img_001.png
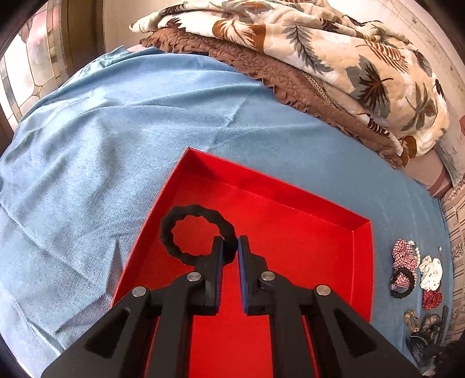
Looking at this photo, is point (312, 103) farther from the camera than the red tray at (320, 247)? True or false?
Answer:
true
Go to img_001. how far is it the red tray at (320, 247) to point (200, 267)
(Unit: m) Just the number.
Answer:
0.150
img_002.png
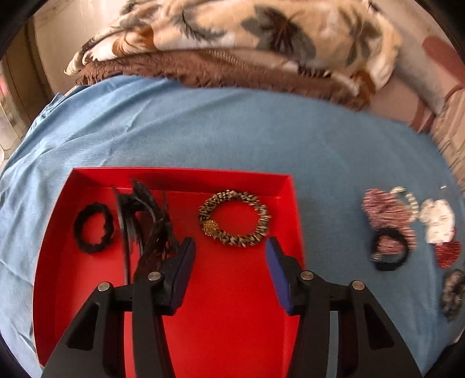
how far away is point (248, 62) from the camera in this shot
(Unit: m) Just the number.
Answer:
0.280
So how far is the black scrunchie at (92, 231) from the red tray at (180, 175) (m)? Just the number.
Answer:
0.112
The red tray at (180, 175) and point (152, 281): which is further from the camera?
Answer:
red tray at (180, 175)
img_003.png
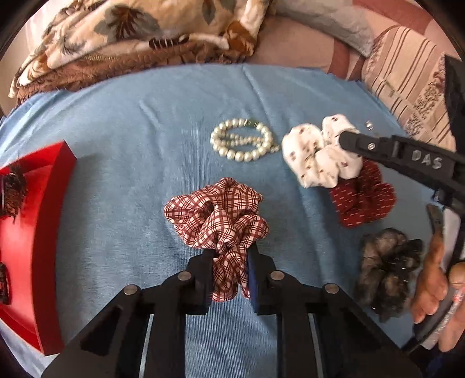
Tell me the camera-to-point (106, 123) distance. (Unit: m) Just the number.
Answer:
0.201
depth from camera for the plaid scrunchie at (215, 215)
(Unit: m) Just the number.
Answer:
0.109
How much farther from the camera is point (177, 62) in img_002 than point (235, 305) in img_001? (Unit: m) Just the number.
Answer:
0.154
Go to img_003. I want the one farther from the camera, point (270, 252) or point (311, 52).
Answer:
point (311, 52)
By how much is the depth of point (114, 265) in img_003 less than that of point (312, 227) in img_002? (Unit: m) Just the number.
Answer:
0.041
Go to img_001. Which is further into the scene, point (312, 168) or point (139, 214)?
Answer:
point (312, 168)
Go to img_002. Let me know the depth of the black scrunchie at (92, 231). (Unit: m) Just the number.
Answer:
0.141
